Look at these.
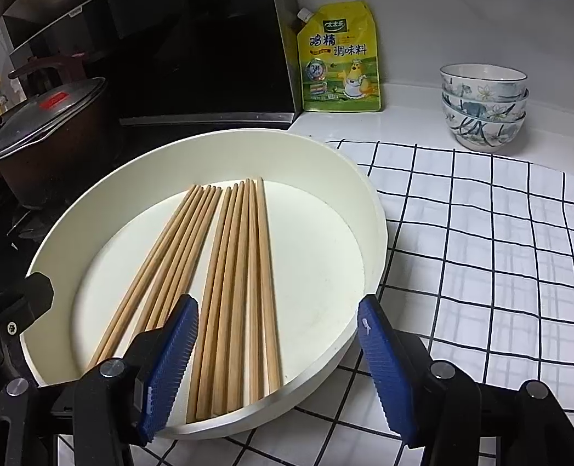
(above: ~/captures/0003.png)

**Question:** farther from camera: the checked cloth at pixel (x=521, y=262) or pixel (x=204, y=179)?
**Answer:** pixel (x=204, y=179)

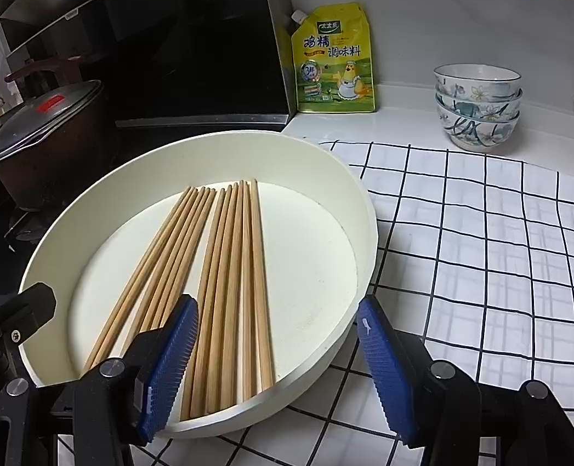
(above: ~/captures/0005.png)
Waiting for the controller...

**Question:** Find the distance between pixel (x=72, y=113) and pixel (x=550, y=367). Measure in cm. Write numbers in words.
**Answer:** fifty-two centimetres

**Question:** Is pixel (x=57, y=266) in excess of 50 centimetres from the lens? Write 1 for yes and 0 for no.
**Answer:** 0

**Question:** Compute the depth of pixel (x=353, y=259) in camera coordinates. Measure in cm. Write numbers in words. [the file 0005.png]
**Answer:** twenty-six centimetres

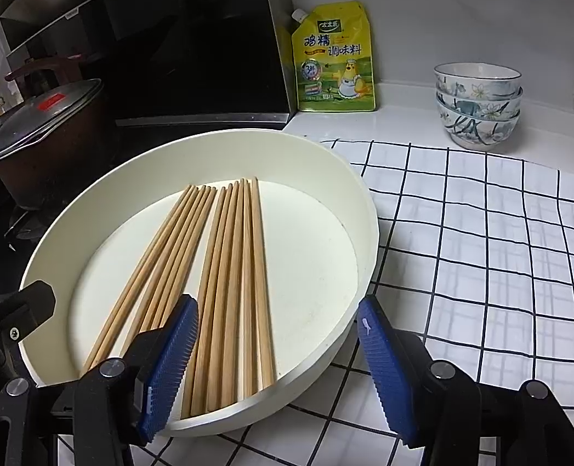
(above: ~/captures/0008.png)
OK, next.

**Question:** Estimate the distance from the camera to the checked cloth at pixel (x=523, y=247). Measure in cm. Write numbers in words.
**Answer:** twenty-seven centimetres

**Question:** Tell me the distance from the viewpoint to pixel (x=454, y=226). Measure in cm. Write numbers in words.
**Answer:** thirty centimetres

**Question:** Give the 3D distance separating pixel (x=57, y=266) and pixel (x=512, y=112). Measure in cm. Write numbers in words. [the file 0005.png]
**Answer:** fifty-three centimetres

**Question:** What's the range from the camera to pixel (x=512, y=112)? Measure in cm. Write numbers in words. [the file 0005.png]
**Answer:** thirty-two centimetres

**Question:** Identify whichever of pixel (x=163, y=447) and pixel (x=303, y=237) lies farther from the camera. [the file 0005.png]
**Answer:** pixel (x=303, y=237)

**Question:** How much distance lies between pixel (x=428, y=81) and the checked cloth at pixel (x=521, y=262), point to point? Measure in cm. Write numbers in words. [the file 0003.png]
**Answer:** thirty-three centimetres

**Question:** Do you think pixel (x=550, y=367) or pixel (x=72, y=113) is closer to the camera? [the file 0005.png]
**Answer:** pixel (x=550, y=367)

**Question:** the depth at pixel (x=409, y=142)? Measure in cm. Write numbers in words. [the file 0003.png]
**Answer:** forty-two centimetres

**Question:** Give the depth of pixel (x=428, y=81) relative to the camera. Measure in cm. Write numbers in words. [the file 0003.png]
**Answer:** forty-six centimetres

